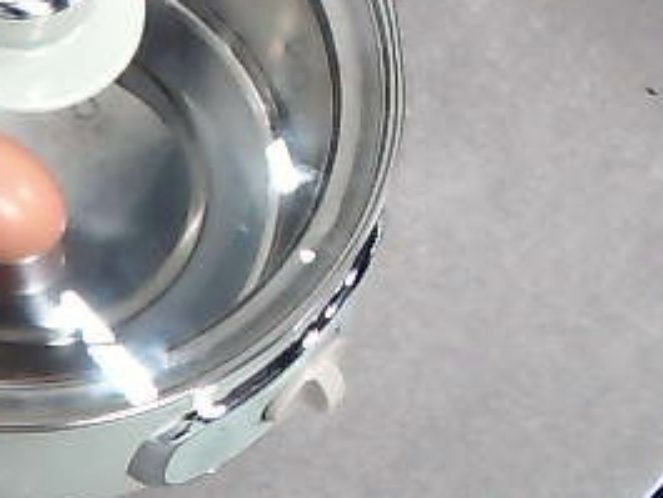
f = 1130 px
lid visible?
Yep

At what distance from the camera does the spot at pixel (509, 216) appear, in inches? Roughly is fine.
Around 21 in.

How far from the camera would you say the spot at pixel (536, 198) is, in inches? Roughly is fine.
It's roughly 21 in from the lens.

